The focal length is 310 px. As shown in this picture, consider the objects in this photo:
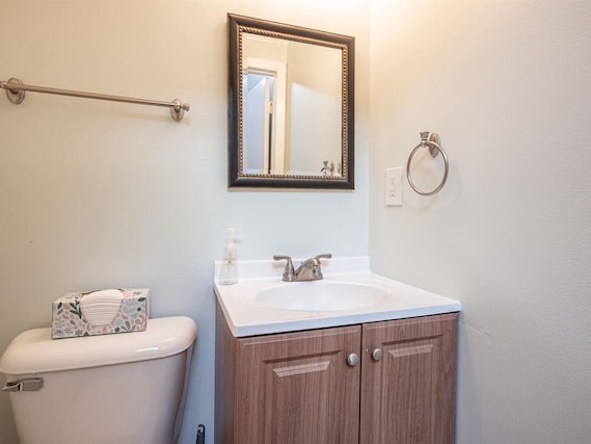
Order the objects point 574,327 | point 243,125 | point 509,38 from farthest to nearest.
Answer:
point 243,125 > point 509,38 > point 574,327

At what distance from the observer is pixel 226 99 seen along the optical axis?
3.77 feet

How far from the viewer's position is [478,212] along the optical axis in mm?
830

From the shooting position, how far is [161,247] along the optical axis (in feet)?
3.59

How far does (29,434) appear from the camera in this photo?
807 millimetres

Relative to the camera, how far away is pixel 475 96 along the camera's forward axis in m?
0.84

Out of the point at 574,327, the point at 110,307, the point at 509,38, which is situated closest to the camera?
the point at 574,327

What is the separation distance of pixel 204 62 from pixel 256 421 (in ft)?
3.73

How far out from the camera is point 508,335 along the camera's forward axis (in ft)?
2.45

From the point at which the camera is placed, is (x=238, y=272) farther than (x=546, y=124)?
Yes

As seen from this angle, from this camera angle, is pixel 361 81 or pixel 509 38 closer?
pixel 509 38

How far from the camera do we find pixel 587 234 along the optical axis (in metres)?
0.60

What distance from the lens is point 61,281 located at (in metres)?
1.01

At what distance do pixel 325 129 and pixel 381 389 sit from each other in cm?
94

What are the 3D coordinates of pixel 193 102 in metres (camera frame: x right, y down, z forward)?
(-0.37, -0.43, 1.12)

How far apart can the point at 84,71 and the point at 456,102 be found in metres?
1.17

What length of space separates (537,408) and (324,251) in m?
0.79

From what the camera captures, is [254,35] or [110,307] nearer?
[110,307]

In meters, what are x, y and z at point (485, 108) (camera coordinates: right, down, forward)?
(0.49, -0.29, 0.81)

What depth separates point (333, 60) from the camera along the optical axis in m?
1.26

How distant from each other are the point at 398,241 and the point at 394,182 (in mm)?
222

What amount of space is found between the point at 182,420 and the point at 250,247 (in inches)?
26.1

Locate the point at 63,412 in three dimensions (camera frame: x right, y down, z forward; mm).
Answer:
(-615, 504, 816)
